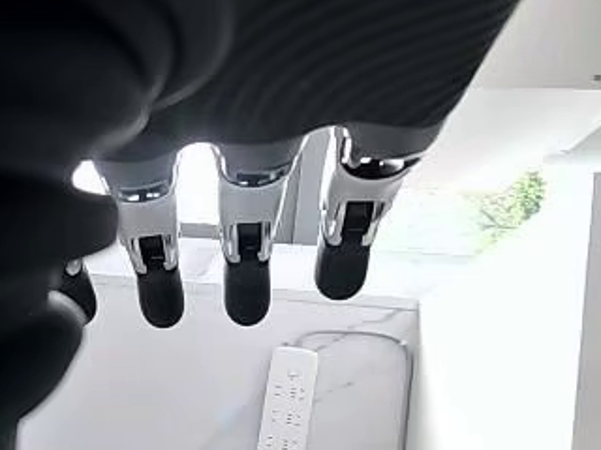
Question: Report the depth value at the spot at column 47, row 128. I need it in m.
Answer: 0.060

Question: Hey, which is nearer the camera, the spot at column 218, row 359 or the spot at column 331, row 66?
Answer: spot at column 331, row 66

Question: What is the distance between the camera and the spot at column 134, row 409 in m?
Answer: 0.748

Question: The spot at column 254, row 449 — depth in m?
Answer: 0.756

